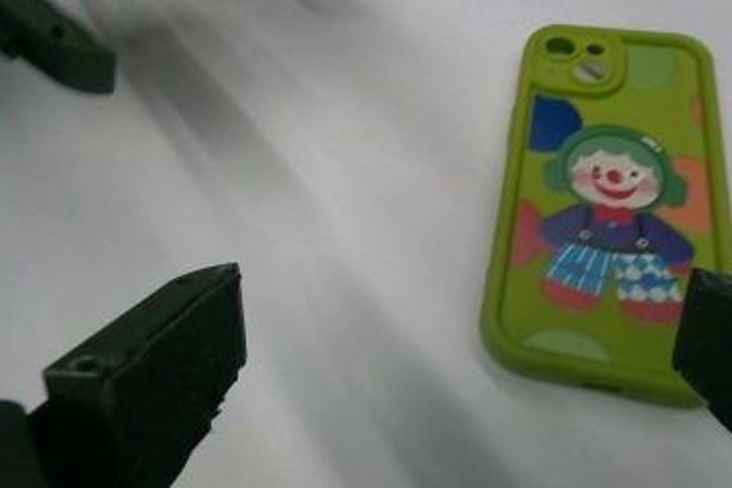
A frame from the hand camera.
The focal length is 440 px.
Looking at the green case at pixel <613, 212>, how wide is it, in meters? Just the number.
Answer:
0.074
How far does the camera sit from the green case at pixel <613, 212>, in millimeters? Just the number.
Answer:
150
